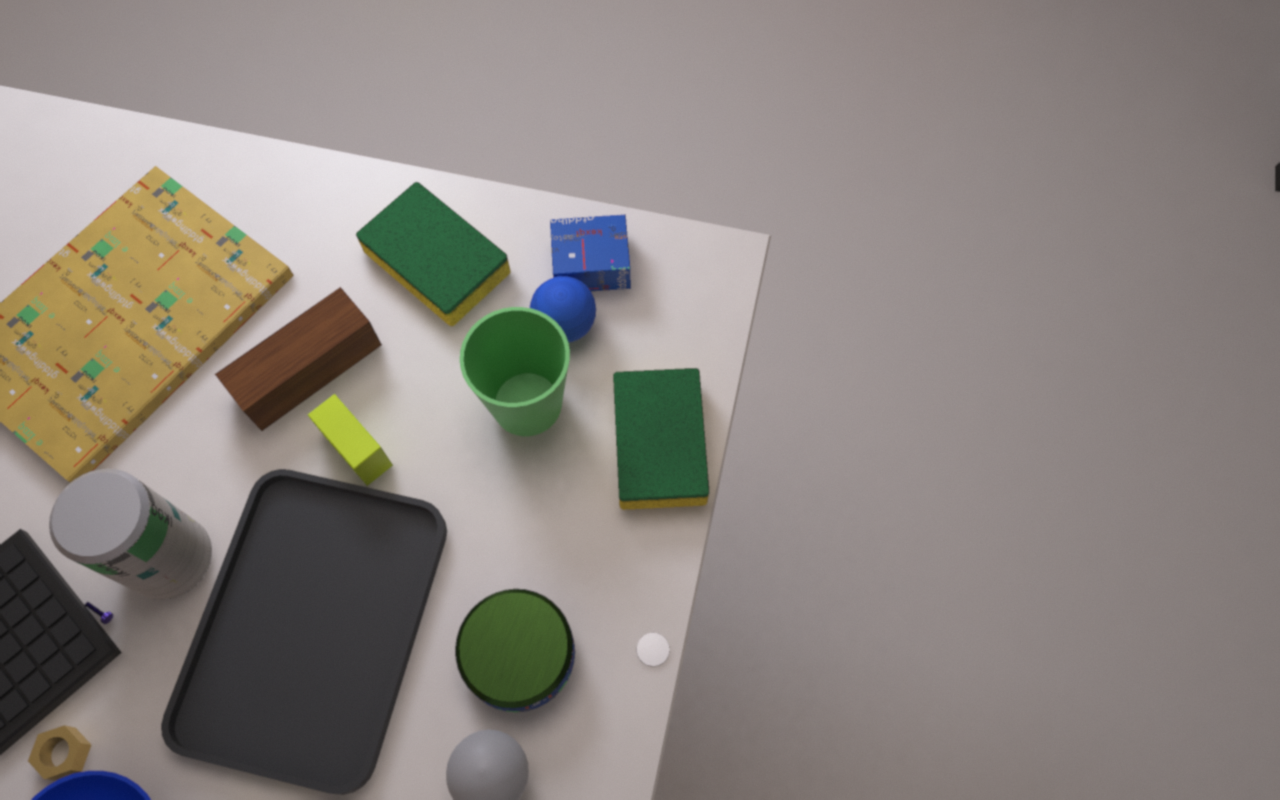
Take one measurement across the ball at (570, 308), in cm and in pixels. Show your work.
Physical span ≈ 5.1 cm
Edge pixels: (543, 283), (590, 326)
Span in pixels = √((590 - 543)² + (326 - 283)²) = 64 px
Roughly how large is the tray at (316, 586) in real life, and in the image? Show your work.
Physical span ≈ 22.0 cm
Edge pixels: (258, 775), (349, 483)
Span in pixels = √((349 - 258)² + (775 - 483)²) = 306 px
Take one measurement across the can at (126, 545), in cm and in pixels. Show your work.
Physical span ≈ 6.6 cm
Edge pixels: (110, 578), (153, 490)
Span in pixels = √((153 - 110)² + (578 - 490)²) = 98 px
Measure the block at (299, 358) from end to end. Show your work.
Physical span ≈ 11.9 cm
Edge pixels: (237, 403), (362, 313)
Span in pixels = √((362 - 237)² + (403 - 313)²) = 154 px
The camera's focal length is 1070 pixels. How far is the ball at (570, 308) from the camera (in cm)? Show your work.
Depth = focal length × physical span / span in pixels = 1070 × 5.1 / 64 = 85.3 cm
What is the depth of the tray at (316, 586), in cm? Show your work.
Depth = focal length × physical span / span in pixels = 1070 × 22.0 / 306 = 76.9 cm
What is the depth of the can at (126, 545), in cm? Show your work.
Depth = focal length × physical span / span in pixels = 1070 × 6.6 / 98 = 72.1 cm
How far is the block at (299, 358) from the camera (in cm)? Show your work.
Depth = focal length × physical span / span in pixels = 1070 × 11.9 / 154 = 82.7 cm
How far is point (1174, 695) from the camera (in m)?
1.388
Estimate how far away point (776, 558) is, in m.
1.458
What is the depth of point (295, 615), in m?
0.804
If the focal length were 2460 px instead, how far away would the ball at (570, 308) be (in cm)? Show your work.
Depth = focal length × physical span / span in pixels = 2460 × 5.1 / 64 = 196.0 cm
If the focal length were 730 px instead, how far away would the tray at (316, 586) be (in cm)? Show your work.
Depth = focal length × physical span / span in pixels = 730 × 22.0 / 306 = 52.5 cm
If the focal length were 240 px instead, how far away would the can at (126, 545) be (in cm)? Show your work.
Depth = focal length × physical span / span in pixels = 240 × 6.6 / 98 = 16.2 cm
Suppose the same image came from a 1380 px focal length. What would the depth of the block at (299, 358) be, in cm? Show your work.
Depth = focal length × physical span / span in pixels = 1380 × 11.9 / 154 = 106.6 cm
